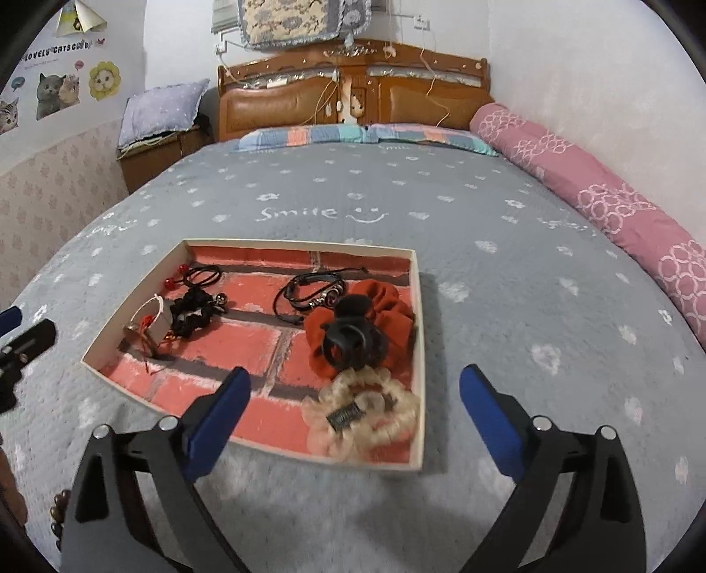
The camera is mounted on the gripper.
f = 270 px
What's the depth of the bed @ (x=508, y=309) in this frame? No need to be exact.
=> 28 cm.
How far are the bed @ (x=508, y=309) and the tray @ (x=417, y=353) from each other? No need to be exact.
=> 15 cm.
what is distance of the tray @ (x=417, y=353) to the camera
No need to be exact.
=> 21 cm.
